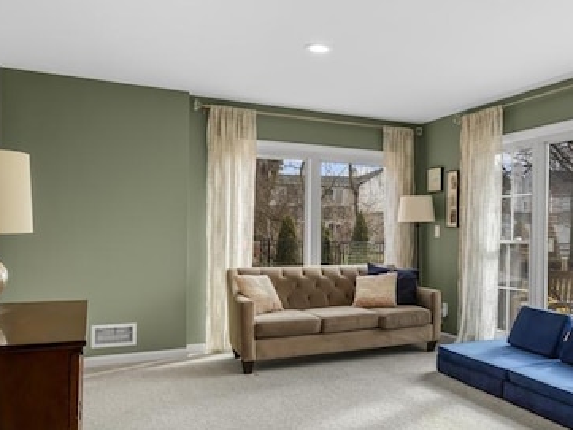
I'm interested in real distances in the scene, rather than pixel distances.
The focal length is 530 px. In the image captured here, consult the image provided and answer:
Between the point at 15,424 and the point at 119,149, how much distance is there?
4.02m

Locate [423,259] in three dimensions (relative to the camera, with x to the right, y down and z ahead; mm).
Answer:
(1670, 543, 6306)

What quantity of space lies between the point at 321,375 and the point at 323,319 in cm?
52

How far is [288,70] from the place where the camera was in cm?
452

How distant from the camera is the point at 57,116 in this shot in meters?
4.97

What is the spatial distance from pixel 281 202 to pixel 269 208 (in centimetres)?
17

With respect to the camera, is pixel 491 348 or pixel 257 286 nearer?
pixel 491 348

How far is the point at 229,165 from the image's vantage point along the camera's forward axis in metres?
5.55

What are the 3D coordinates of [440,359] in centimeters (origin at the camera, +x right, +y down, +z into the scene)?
(130, 122, 431)

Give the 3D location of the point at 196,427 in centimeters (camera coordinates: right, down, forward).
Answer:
(-54, 132, 337)

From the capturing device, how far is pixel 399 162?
629cm

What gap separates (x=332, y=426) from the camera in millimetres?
3291

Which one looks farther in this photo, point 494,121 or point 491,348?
point 494,121

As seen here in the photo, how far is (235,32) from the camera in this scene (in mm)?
3707

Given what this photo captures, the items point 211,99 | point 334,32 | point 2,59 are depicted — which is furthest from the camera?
point 211,99

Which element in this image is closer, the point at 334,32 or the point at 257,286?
the point at 334,32

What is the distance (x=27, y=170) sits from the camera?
2.00 meters

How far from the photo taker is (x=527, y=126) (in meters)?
4.72

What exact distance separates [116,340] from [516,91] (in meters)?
4.32

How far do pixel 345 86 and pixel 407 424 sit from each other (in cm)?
302

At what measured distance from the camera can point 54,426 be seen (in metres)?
1.38

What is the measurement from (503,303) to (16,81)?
4803 mm

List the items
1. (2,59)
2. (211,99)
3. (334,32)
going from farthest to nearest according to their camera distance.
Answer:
(211,99) > (2,59) > (334,32)
